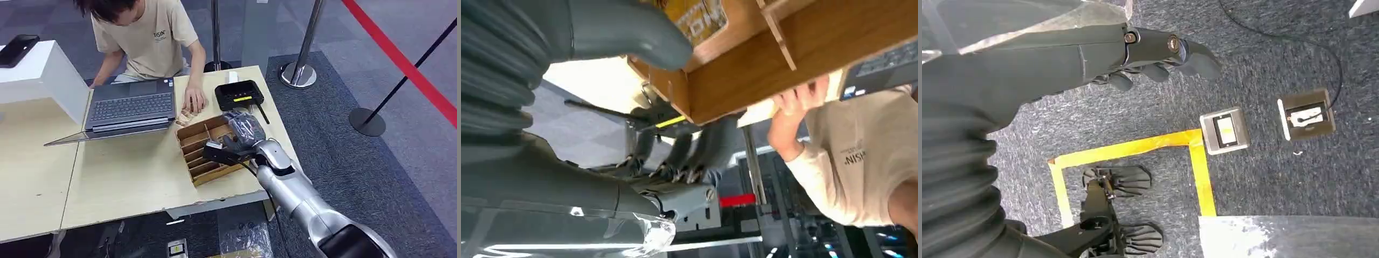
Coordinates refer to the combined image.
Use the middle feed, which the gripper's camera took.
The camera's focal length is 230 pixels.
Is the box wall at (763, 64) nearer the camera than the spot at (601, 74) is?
Yes
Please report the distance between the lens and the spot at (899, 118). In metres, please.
Around 0.637 metres
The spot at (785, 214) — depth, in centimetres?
Around 324.6 centimetres
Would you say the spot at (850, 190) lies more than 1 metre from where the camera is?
No
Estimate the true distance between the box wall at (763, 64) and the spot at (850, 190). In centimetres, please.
Around 63.0 centimetres
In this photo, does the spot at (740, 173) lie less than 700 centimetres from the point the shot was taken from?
Yes
